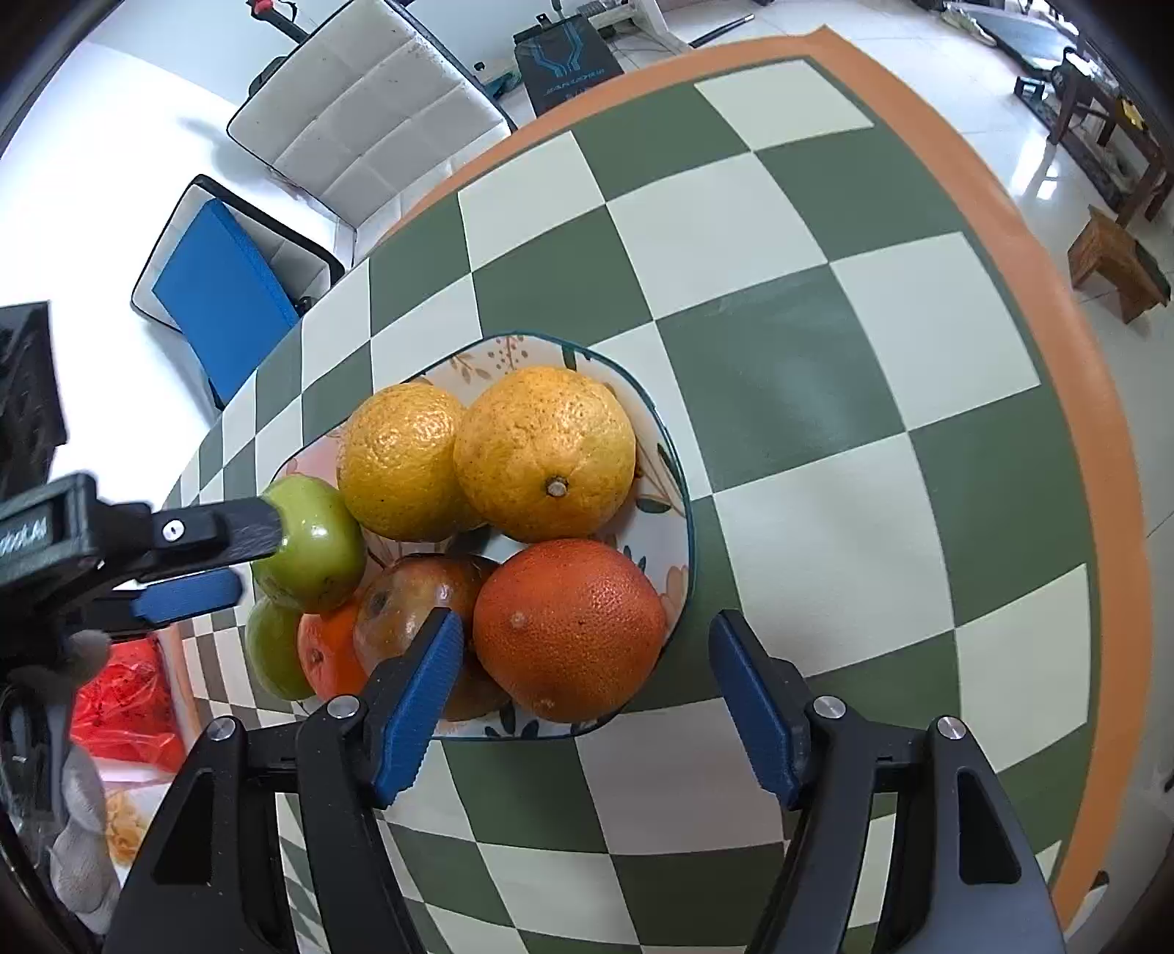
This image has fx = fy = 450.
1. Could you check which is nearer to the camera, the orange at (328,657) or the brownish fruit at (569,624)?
brownish fruit
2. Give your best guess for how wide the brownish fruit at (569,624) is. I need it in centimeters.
5.0
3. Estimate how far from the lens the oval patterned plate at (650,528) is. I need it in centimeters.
15.2
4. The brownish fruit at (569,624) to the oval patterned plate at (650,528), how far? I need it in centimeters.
5.6
